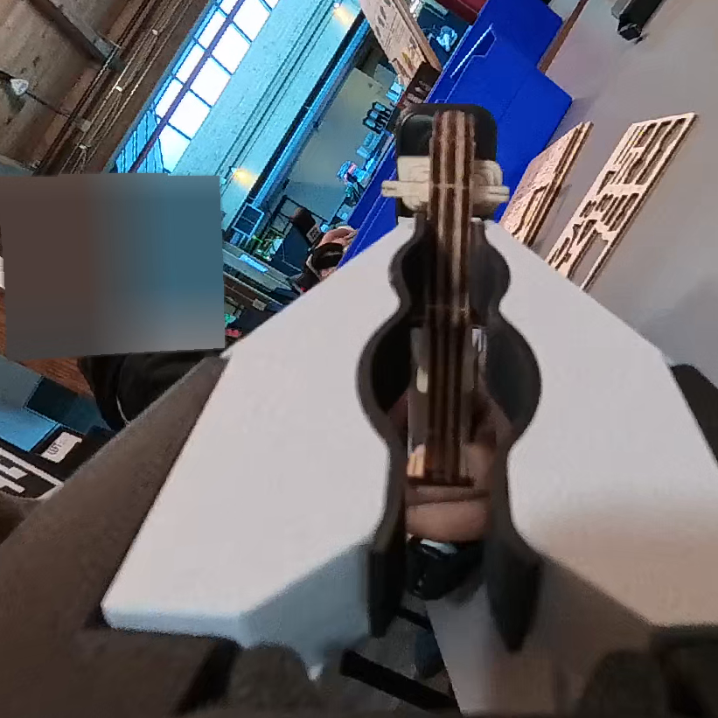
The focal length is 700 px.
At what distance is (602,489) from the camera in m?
0.075

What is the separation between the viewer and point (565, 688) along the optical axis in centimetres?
21.9

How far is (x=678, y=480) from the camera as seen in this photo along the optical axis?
75mm

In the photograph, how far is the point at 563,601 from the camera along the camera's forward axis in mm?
69

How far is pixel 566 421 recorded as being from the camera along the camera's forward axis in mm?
84

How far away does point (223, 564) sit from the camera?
0.073 m

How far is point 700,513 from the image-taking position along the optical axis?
0.071 metres
